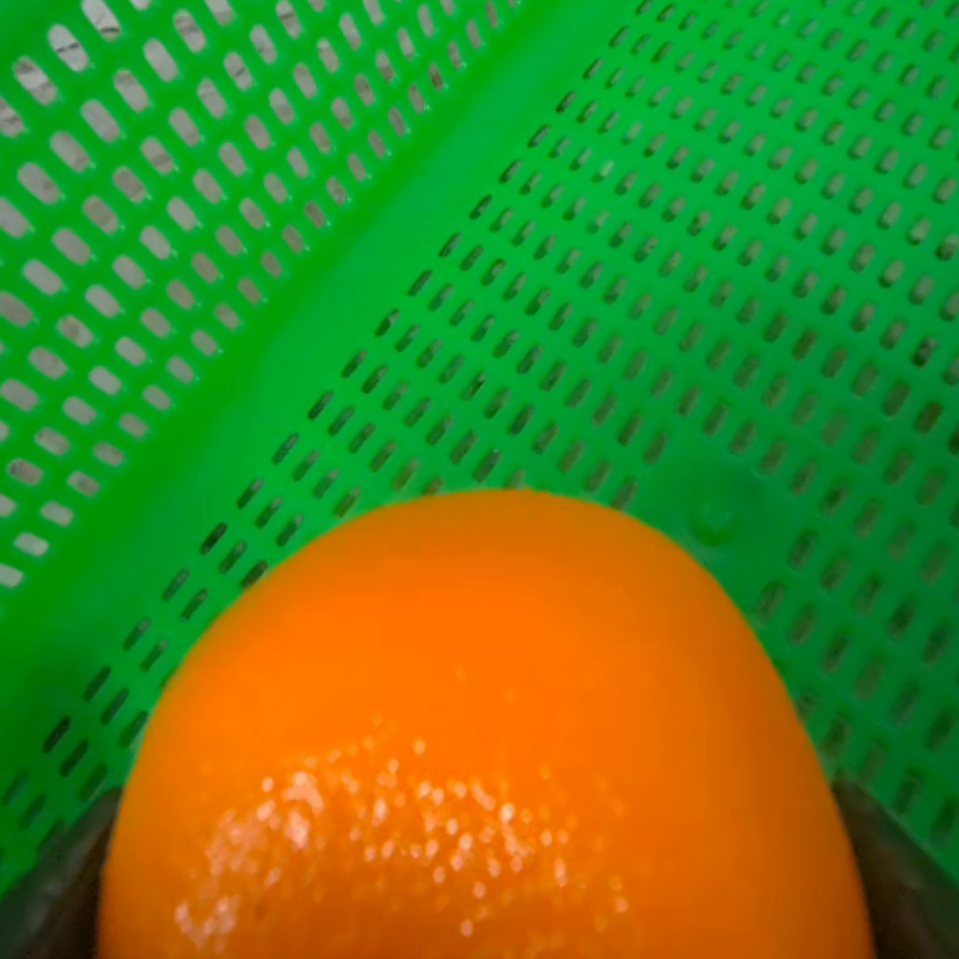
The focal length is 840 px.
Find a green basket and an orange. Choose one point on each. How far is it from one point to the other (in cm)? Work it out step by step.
Green basket: at (520, 82), depth ≈ 20.8 cm
Orange: at (479, 865), depth ≈ 6.7 cm
Offset in the image plane ≈ 10.2 cm
Depth offset = 20.8 − 6.7 = 14.1 cm
Total distance = √(offset in the image plane² + depth offset²) = √(10.2² + 14.1²) = 17.4 cm
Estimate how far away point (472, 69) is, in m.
0.203
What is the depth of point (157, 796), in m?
0.077
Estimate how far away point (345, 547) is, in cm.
8.8
